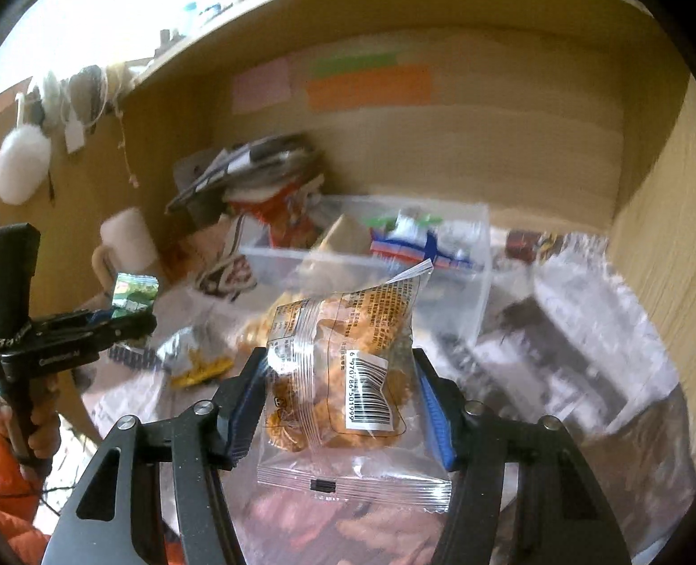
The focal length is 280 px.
The surface at (573, 310) sits 235 millimeters from the camera.
Ranking the surface at (299, 242) and the surface at (342, 261) by depth, the farther comes out as the surface at (299, 242).
The actual distance between the surface at (555, 239) and the surface at (174, 268) is close to 641 millimeters.
